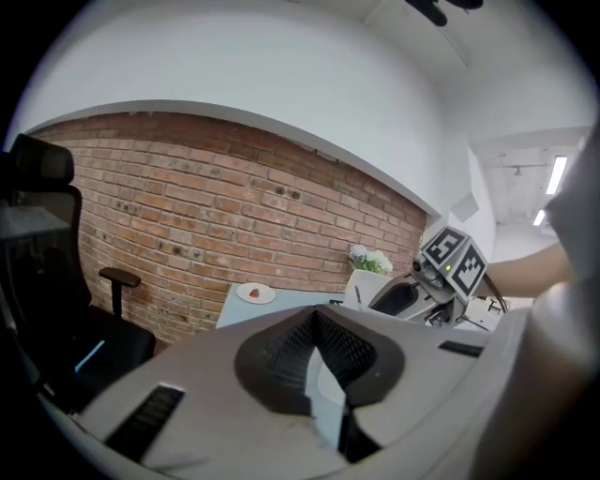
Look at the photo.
As for the spot at <371, 232> and the spot at <277, 162>, the farther away is the spot at <371, 232>.
The range from the camera to the spot at <196, 131> is 0.42 m.
Of the spot at <384, 202> and the spot at <290, 275>, the camera is closer to the spot at <290, 275>.
The spot at <371, 231> lies at roughly 0.76 m from the camera.
Going straight from the spot at <365, 207> to the spot at <290, 275> covers 0.52 m.
